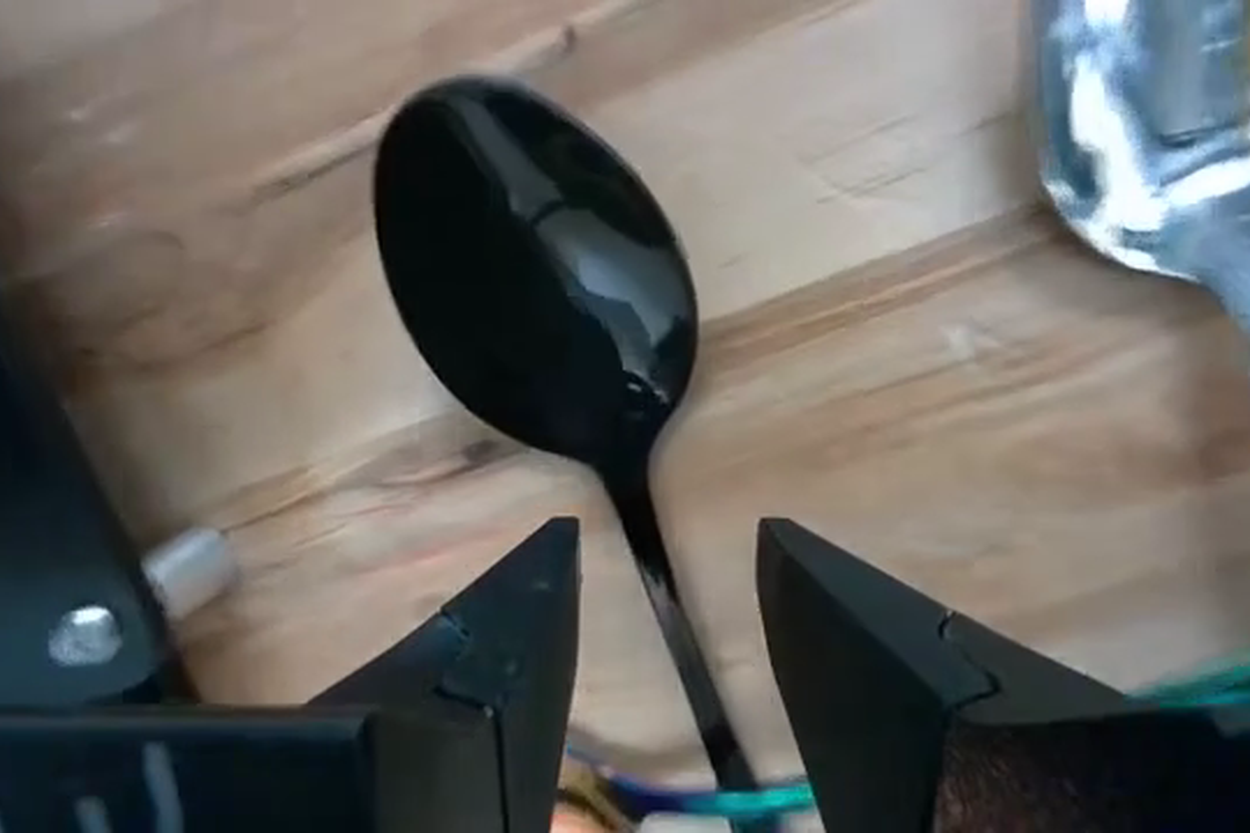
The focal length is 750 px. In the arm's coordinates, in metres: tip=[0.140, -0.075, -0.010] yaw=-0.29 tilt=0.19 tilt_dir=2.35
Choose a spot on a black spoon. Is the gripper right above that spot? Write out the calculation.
Black spoon: at (538, 292)
Spot straight below the gripper: (682, 532)
Gap right in the image ≈ -0.021 m
Gap up in the image ≈ 0.038 m
Image right, in the arm's axes = (cos(yaw), sin(yaw)) = (cos(-0.29), sin(-0.29)) = (0.958, -0.286)
Image up, in the arm's axes = (-sin(yaw), cos(yaw)) = (0.286, 0.958)
Move = gap right · image right + gap up · image up = -0.021 · (0.958, -0.286) + 0.038 · (0.286, 0.958) = (-0.009, 0.042) m
New position = tip + move = (0.140, -0.075) + (-0.009, 0.042) = (0.131, -0.033) m
Distance to move = √((-0.009)² + 0.042²) = 0.043 m
Lined up (within 0.02 m)? 0.043 ≥ 0.02, so no
